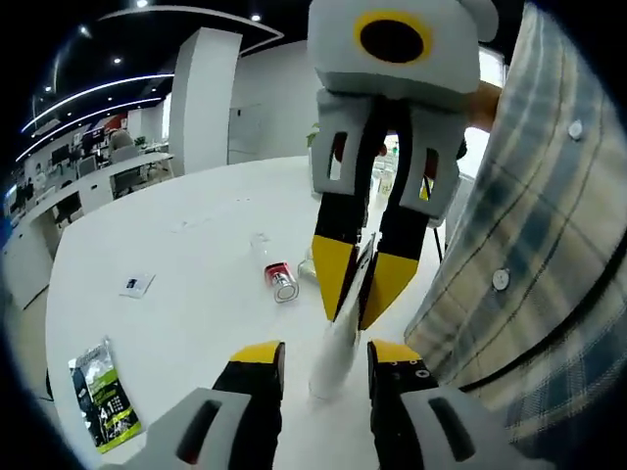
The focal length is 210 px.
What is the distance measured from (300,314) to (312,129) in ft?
8.855

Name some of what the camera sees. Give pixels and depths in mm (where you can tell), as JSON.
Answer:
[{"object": "green-and-black flat packet", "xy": [103, 394]}, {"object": "red band", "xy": [275, 270]}, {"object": "round white table", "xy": [186, 284], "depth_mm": 290}, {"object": "small white card", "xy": [137, 285]}]

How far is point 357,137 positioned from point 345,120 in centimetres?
1.2

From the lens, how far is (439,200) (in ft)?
0.280

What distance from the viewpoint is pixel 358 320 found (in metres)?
0.100

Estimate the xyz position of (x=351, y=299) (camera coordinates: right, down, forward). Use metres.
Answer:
(0.014, 0.025, 0.096)

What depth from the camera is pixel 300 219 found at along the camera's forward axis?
54.1 cm

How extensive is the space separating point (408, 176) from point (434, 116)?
38mm

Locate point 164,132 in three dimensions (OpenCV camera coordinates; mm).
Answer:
(-4034, -2928, 3476)

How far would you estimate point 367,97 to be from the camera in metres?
0.086

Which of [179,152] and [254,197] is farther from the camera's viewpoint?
[179,152]

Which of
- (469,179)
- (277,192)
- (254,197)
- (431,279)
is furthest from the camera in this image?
(469,179)

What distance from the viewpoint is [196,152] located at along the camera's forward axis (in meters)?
2.071

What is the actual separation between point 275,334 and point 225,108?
2.936 metres

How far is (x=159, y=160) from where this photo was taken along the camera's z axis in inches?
59.93

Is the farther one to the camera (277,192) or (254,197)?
(277,192)

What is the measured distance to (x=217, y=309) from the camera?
265 mm

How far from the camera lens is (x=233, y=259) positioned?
36.6cm
